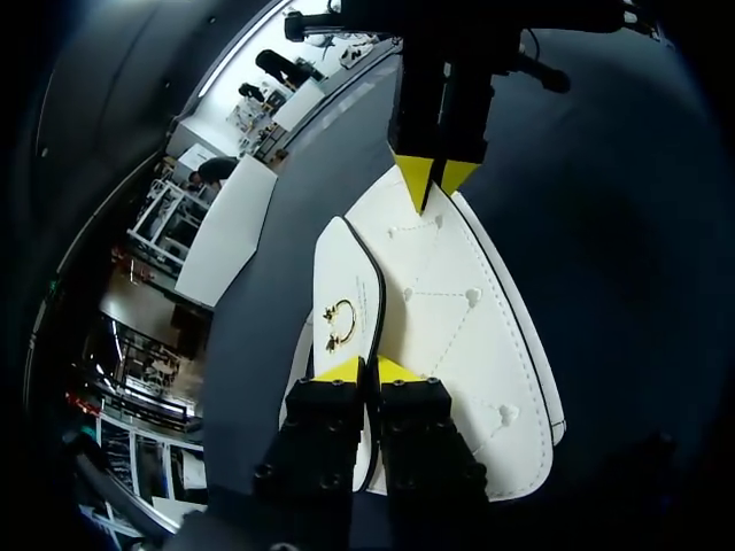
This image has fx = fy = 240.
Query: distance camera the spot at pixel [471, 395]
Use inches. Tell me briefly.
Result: The range from the camera to the spot at pixel [471, 395] is 3.3 inches.
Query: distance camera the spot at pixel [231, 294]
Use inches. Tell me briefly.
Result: The range from the camera to the spot at pixel [231, 294] is 21.7 inches.
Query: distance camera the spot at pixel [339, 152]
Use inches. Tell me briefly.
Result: The range from the camera to the spot at pixel [339, 152] is 17.7 inches.
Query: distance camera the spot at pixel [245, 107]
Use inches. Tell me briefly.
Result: The range from the camera to the spot at pixel [245, 107] is 157.9 inches.
